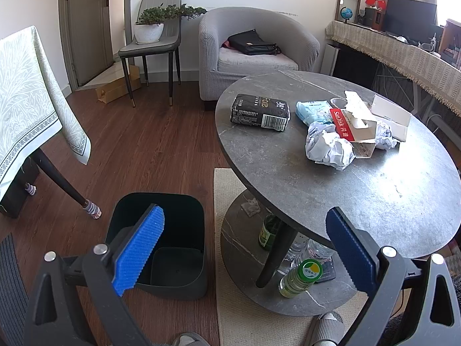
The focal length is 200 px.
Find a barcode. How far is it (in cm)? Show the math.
Position in the image: (270, 122)
Endpoints: (262, 120), (286, 125)
Span in the image = sqrt((286 - 262)^2 + (125 - 120)^2) = 25 px
Real span ≈ 3.1 cm
Distance from the camera = focal length * real span / span in the image = 200 * 3.1 / 25 = 24.8 cm
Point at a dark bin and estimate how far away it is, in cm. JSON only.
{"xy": [174, 272], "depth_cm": 53.6}
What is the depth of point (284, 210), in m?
0.17
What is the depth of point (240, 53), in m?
1.20
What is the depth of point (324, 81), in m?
0.45
